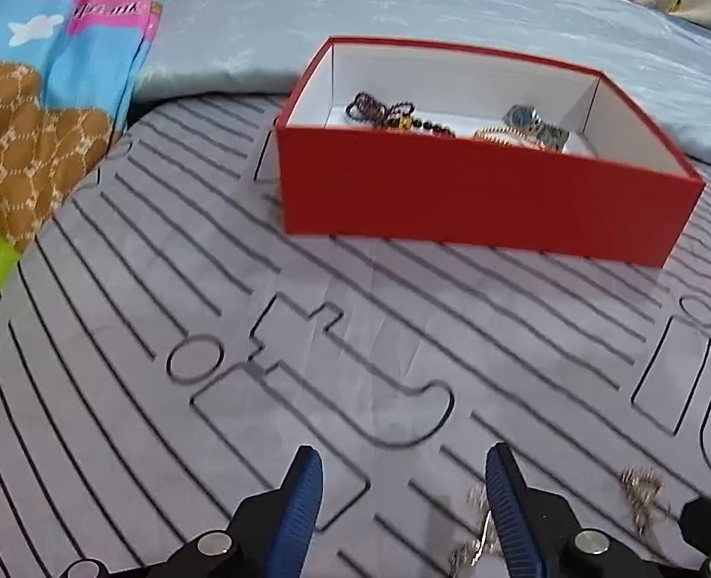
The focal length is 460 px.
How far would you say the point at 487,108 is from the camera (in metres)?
0.356

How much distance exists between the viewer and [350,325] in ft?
0.669

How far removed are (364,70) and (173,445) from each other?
1.010 ft

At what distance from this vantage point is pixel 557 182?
20.5cm

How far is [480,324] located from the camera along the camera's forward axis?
0.204 metres

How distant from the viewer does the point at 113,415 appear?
6.64 inches

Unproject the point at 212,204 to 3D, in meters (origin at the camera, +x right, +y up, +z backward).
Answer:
(-0.087, 0.052, -0.268)

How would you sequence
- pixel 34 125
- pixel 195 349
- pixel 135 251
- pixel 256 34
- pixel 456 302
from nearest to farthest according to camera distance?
1. pixel 195 349
2. pixel 456 302
3. pixel 135 251
4. pixel 34 125
5. pixel 256 34

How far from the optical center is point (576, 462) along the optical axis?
156 mm

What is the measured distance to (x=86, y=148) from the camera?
32.8cm

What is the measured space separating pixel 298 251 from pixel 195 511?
0.138 meters

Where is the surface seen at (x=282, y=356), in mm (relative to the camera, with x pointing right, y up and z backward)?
(-31, -28, -192)

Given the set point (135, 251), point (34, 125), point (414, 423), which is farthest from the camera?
point (34, 125)

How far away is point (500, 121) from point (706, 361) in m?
0.257

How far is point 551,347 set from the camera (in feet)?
0.636

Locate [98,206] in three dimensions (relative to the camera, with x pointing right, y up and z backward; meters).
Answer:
(-0.172, 0.059, -0.272)

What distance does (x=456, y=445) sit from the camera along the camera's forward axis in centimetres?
16.3

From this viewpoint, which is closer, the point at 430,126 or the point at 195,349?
the point at 195,349

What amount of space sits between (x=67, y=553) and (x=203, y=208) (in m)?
0.201

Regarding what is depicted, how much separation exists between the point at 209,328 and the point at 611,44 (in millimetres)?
651

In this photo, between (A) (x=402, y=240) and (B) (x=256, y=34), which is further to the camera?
(B) (x=256, y=34)

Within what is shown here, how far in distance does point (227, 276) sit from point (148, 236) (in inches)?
2.59
